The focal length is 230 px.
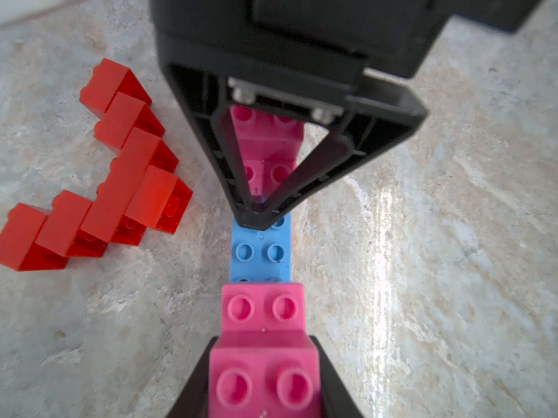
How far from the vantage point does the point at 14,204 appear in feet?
0.495

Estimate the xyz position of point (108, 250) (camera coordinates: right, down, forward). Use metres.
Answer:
(-0.115, 0.027, 0.150)

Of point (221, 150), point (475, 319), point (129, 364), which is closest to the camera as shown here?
point (221, 150)

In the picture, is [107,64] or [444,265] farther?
[444,265]

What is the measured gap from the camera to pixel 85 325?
0.464 ft

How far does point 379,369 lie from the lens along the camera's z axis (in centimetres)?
15.2

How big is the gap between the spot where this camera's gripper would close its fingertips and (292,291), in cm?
2.6

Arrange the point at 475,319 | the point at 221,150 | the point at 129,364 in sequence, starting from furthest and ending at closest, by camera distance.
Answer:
the point at 475,319, the point at 129,364, the point at 221,150

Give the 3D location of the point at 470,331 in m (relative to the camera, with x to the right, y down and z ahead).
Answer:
(0.125, 0.075, 0.161)

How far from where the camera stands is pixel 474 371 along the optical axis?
6.16 inches

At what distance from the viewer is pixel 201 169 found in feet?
0.540

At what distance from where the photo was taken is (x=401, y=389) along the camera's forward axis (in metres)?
0.151

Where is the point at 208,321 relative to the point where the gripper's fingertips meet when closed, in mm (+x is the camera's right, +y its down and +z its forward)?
(-40, 16, 54)

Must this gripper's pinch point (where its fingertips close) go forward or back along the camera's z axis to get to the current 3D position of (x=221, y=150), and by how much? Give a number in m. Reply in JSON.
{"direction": "back", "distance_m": 0.020}

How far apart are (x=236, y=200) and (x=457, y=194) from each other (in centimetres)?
16.4

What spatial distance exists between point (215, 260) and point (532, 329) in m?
0.213

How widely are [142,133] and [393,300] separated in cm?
18.7

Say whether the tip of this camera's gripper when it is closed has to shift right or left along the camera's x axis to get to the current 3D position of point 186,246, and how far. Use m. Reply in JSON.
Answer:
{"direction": "left", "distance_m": 0.057}

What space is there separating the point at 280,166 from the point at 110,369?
0.158 meters

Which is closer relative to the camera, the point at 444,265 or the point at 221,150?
the point at 221,150

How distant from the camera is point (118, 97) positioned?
0.138 m

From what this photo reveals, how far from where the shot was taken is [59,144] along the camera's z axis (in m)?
0.161

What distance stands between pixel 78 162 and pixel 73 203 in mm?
53

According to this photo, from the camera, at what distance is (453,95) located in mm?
190

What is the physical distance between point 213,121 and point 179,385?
154mm

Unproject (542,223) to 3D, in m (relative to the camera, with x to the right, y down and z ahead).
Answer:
(0.184, 0.009, 0.177)
